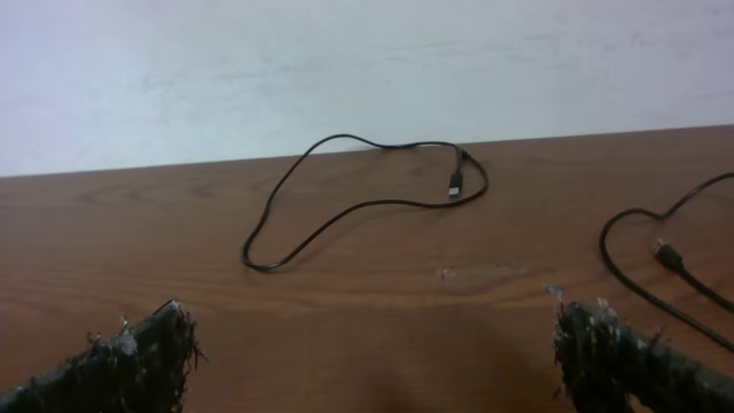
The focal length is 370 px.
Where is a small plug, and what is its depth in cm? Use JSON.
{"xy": [669, 257], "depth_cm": 32.7}
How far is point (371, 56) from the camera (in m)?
0.549
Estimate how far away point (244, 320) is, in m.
0.331
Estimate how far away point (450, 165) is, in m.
0.546
